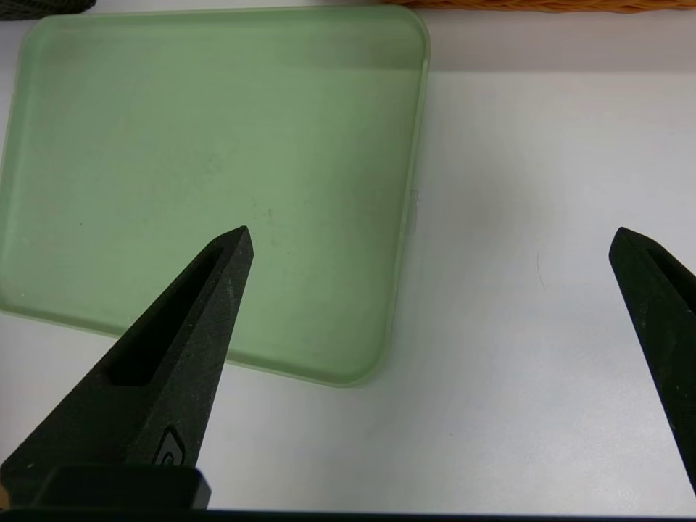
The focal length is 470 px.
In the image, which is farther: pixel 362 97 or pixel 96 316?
pixel 96 316

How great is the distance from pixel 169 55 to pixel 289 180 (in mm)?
165

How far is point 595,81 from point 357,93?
16.2cm

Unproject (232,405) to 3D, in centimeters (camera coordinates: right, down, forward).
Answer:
(-8.6, 10.8, 36.0)

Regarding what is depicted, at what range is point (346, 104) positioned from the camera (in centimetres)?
34.7

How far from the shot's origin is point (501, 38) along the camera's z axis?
31.3 centimetres

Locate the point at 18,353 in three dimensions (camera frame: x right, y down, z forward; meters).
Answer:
(-0.293, 0.083, 0.444)

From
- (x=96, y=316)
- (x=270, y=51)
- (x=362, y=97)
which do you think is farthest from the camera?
(x=96, y=316)

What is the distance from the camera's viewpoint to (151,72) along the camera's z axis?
415mm

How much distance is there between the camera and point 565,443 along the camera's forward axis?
10.84 inches

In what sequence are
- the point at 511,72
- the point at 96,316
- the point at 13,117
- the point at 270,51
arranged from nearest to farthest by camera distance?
the point at 511,72 < the point at 270,51 < the point at 96,316 < the point at 13,117

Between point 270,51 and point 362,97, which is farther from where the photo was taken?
point 270,51

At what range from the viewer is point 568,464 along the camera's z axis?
0.274 meters

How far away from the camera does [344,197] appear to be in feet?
1.119

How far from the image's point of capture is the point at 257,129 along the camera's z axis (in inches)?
14.66

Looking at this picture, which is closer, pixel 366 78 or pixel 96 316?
pixel 366 78

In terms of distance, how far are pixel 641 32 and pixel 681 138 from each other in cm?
7.4

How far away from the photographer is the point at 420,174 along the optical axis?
0.324m

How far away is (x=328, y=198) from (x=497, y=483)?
0.222 meters

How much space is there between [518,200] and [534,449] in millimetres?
158

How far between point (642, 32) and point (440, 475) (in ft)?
1.022

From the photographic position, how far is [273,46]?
37.4cm

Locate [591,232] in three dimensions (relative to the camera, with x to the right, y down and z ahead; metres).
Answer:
(0.152, -0.018, 0.281)
